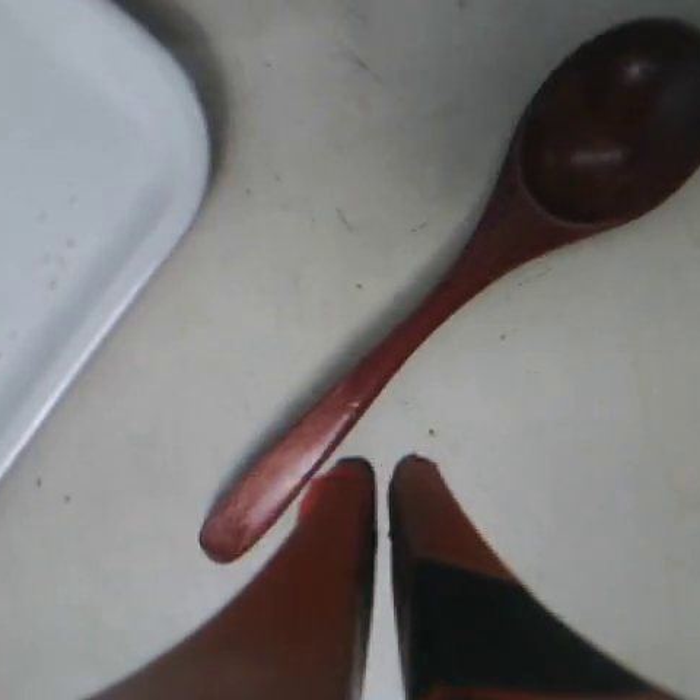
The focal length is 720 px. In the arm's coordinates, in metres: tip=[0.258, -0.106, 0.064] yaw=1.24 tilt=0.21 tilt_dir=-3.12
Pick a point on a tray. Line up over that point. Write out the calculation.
Tray: at (63, 149)
Spot straight below the gripper: (405, 394)
Offset right in the image ≈ -0.089 m
Offset up in the image ≈ 0.063 m
Image right, in the arm's axes = (cos(yaw), sin(yaw)) = (cos(1.24), sin(1.24)) = (0.325, 0.946)
Image up, in the arm's axes = (-sin(yaw), cos(yaw)) = (-0.946, 0.325)
Move = offset right × image right + offset up × image up = -0.089 × (0.325, 0.946) + 0.063 × (-0.946, 0.325) = (-0.089, -0.064) m
Goal = tip + move = (0.258, -0.106) + (-0.089, -0.064) = (0.169, -0.170) m
Distance to move = √((-0.089)² + (-0.064)²) = 0.110 m
Already lined up (within 0.02 m)? 0.110 ≥ 0.02, so no
